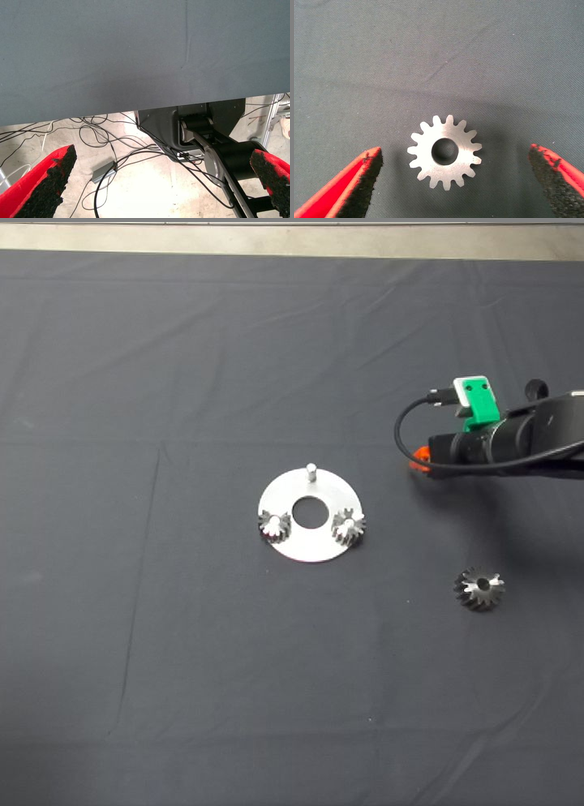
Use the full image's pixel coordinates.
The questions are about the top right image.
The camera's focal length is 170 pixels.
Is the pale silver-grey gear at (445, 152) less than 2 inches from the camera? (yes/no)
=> No.
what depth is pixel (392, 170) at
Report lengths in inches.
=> 4.8
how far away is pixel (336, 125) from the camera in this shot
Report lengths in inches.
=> 4.9
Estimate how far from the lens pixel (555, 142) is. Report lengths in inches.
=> 4.8
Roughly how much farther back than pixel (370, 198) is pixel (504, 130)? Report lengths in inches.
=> 1.8
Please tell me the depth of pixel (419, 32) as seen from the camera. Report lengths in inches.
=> 5.1
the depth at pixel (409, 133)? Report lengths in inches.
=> 4.8
